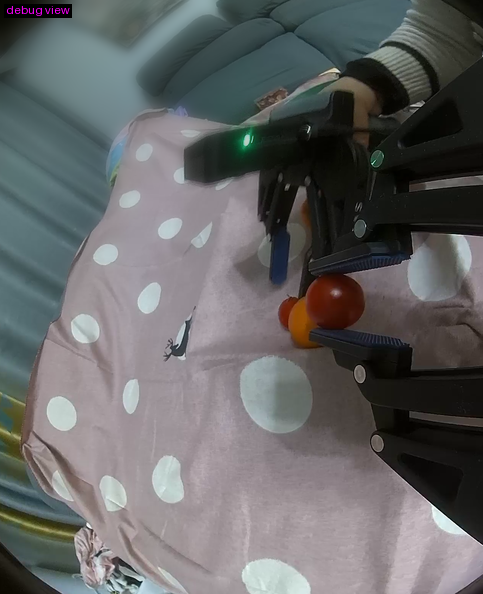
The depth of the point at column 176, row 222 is 57 centimeters.
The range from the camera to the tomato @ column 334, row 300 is 10 centimeters.
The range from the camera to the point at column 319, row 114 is 10 centimeters.
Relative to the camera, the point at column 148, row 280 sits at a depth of 49 centimeters.
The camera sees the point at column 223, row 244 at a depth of 34 centimeters.
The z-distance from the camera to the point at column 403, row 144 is 5 centimeters.
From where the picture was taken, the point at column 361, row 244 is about 8 centimeters away.
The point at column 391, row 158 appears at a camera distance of 6 centimeters.
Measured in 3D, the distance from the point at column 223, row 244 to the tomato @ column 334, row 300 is 25 centimeters.
